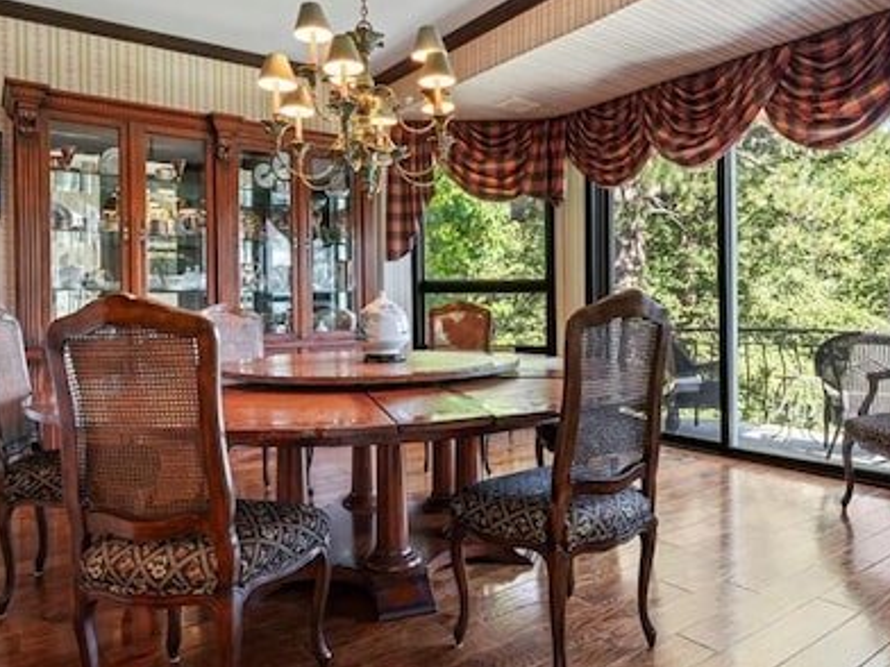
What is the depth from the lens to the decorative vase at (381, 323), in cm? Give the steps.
Edges: (383, 294), (383, 360)
Physical size across the line of sight ~ 26.1 cm
Size in the image = 360 - 294 = 66 px
Focal length ~ 700 px
Depth = focal length * physical size / size in the image = 700 * 26.1 / 66 = 276.8 cm
